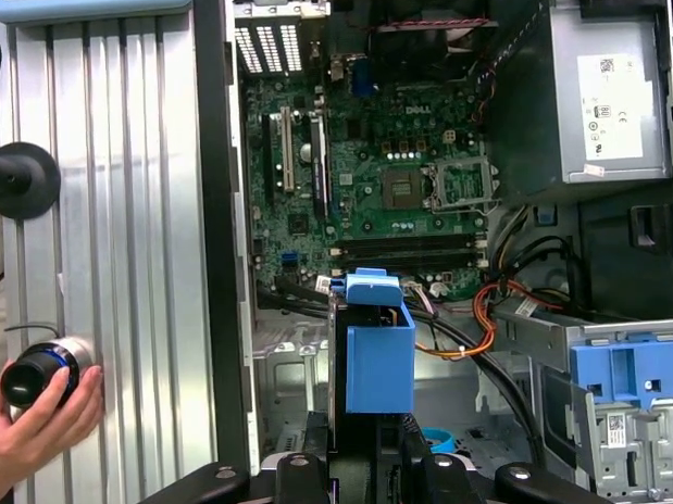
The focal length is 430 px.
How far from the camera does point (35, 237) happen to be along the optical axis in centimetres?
46.4

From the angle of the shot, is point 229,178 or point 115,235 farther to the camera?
point 115,235

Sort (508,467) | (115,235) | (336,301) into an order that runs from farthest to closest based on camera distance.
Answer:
(115,235) → (336,301) → (508,467)

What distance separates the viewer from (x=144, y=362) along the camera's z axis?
462 mm

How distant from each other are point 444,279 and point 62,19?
0.486m

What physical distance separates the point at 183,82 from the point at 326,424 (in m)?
0.446

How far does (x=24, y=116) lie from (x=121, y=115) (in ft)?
0.343

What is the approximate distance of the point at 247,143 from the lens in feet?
1.485

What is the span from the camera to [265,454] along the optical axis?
41.4 centimetres

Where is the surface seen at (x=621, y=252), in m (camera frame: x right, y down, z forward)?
(0.264, 0.001, 0.393)

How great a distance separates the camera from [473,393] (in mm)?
463

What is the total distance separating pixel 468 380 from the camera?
46.4cm

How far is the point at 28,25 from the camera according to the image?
0.460m

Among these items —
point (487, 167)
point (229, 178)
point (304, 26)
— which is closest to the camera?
point (229, 178)

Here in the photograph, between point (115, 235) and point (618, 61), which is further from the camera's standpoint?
point (115, 235)

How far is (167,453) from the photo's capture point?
18.08 inches

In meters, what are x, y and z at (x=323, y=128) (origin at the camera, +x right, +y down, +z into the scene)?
(-0.012, -0.110, 0.384)

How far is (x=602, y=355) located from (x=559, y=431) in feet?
0.233

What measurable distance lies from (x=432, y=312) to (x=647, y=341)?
0.162 meters

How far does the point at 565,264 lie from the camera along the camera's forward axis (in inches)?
18.10

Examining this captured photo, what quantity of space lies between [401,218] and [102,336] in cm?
34.6

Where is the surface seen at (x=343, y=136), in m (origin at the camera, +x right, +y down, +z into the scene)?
(0.007, -0.122, 0.454)

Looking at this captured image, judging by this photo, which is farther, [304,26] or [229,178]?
[304,26]
